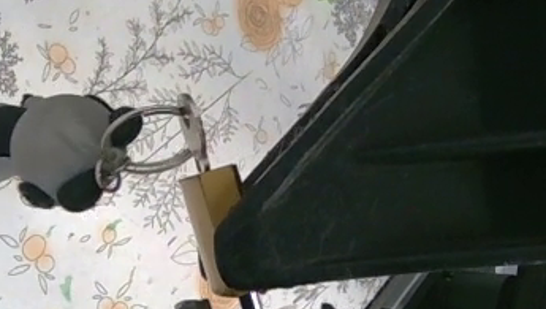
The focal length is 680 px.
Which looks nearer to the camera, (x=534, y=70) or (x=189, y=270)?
(x=534, y=70)

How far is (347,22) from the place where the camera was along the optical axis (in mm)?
525

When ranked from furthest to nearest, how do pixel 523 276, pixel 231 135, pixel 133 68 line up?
1. pixel 523 276
2. pixel 231 135
3. pixel 133 68

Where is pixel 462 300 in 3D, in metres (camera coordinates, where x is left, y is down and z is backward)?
(-0.163, 0.125, -0.574)

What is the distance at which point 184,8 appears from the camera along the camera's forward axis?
1.321 ft

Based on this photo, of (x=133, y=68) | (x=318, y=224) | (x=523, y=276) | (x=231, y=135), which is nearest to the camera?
(x=318, y=224)

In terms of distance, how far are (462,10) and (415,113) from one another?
2.3cm

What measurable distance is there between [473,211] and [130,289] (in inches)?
10.24

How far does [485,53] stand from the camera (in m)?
0.140

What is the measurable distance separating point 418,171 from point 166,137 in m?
0.265

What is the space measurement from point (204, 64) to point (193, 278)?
12.7cm

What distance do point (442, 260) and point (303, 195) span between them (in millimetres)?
31

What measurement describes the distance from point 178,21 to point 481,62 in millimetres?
283

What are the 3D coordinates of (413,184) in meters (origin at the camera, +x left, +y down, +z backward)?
(-0.028, 0.006, -0.136)

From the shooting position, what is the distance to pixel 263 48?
453mm

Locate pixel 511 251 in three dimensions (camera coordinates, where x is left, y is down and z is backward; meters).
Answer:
(-0.048, 0.019, -0.134)

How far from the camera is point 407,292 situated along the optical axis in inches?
22.46

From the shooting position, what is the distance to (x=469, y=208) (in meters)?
0.137

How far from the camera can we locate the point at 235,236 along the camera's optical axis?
0.131 metres

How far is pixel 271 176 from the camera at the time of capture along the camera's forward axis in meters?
0.134

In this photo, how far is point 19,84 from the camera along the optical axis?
1.056 feet

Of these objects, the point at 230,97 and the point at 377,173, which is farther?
the point at 230,97
